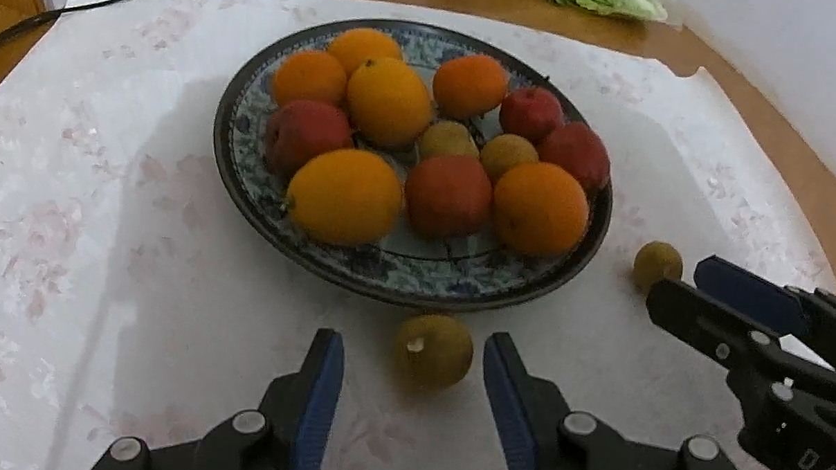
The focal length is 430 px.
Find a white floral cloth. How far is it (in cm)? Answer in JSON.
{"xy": [79, 289], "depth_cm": 11.8}
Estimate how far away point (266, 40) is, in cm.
22.8
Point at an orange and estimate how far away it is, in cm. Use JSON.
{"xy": [540, 208], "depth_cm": 13.9}
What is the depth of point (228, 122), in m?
0.15
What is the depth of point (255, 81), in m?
0.17
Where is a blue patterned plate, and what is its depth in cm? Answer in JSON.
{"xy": [468, 273], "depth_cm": 14.8}
